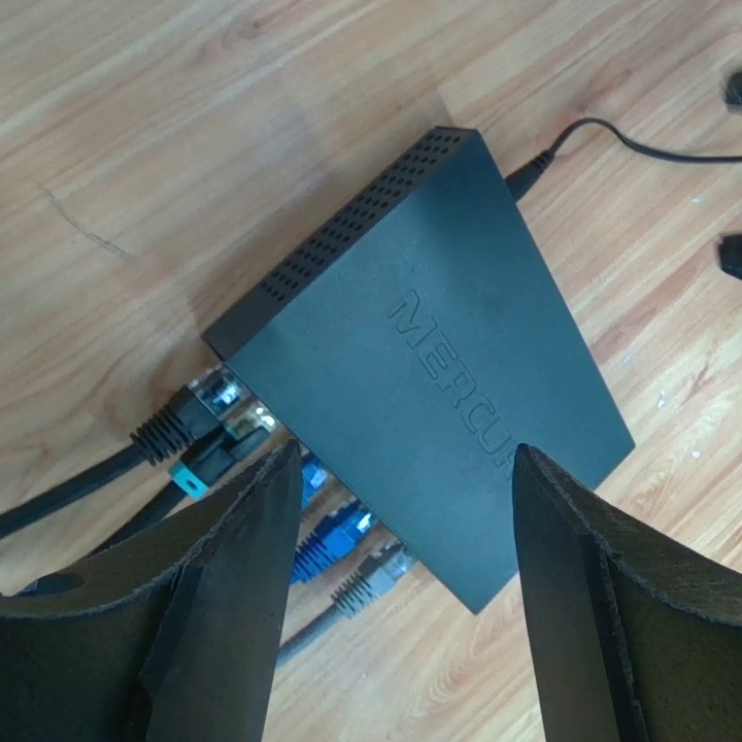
please estimate depth for the blue plug near (x=342, y=529)
A rough figure will do.
=> 9 inches
gripper to the blue plug near (x=342, y=529): go left or go right?
=> left
